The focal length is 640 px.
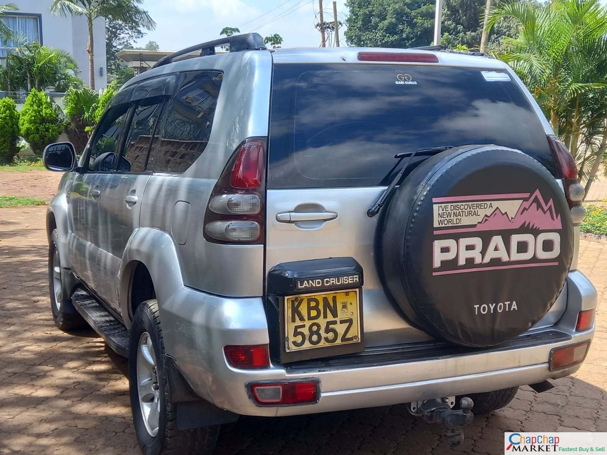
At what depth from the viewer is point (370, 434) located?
3.51 metres

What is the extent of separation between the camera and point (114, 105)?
14.5 ft

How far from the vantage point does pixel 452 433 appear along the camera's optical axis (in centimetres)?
277

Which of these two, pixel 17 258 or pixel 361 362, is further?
pixel 17 258

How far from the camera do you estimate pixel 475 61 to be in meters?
3.15

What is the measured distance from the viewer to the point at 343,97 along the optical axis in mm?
2764

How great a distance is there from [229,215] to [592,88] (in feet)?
32.2

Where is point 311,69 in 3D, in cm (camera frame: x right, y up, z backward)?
(3, 68, -275)

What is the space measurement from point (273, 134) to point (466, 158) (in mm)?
780

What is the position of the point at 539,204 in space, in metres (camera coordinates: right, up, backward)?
(0.97, 0.09, -2.63)

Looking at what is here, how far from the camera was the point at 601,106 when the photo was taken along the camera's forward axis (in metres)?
10.9

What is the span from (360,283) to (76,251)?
2.81 m

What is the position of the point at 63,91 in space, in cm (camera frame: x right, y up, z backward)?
(-1027, 583, -2736)

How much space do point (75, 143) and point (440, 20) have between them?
43.7ft

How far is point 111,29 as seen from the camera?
5634 cm

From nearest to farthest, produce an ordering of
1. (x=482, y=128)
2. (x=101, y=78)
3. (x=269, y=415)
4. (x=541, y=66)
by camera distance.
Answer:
(x=269, y=415) < (x=482, y=128) < (x=541, y=66) < (x=101, y=78)

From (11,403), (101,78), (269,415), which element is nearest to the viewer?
(269,415)

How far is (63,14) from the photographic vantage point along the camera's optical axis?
26797 mm

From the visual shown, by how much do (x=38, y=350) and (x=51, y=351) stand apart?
0.10m

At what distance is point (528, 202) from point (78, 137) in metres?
21.8

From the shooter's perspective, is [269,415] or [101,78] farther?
[101,78]

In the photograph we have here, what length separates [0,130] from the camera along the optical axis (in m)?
21.7

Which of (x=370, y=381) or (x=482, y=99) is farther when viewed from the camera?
(x=482, y=99)
